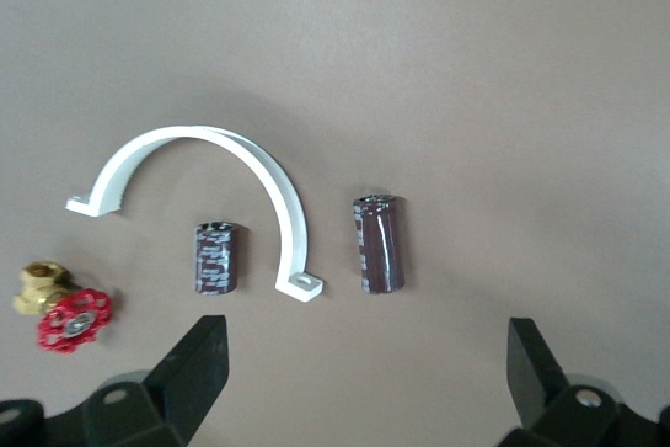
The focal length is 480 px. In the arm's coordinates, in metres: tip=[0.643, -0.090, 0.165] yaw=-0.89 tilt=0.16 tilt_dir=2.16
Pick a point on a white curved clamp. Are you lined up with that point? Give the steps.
White curved clamp: pixel (268, 171)
Where the gripper would land: (422, 234)
Gap right in the image ≈ -0.101 m
Gap up in the image ≈ 0.047 m
Image right, in the arm's axes = (cos(yaw), sin(yaw)) = (cos(-0.89), sin(-0.89)) = (0.629, -0.777)
Image up, in the arm's axes = (-sin(yaw), cos(yaw)) = (0.777, 0.629)
Move = gap right × image right + gap up × image up = -0.101 × (0.629, -0.777) + 0.047 × (0.777, 0.629) = (-0.027, 0.108) m
Goal = tip + move = (0.643, -0.090) + (-0.027, 0.108) = (0.616, 0.018) m
Distance to move = √((-0.027)² + 0.108²) = 0.111 m
Lined up (within 0.02 m)? 0.111 ≥ 0.02, so no
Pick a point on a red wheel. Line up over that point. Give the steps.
Red wheel: pixel (69, 308)
Where the gripper would land: (422, 234)
Gap right in the image ≈ -0.256 m
Gap up in the image ≈ -0.051 m
Image right, in the arm's axes = (cos(yaw), sin(yaw)) = (cos(-0.89), sin(-0.89)) = (0.629, -0.777)
Image up, in the arm's axes = (-sin(yaw), cos(yaw)) = (0.777, 0.629)
Move = gap right × image right + gap up × image up = -0.256 × (0.629, -0.777) + (-0.051) × (0.777, 0.629) = (-0.201, 0.167) m
Goal = tip + move = (0.643, -0.090) + (-0.201, 0.167) = (0.442, 0.077) m
Distance to move = √((-0.201)² + 0.167²) = 0.261 m
Lined up before moving (within 0.02 m)? 0.261 ≥ 0.02, so no
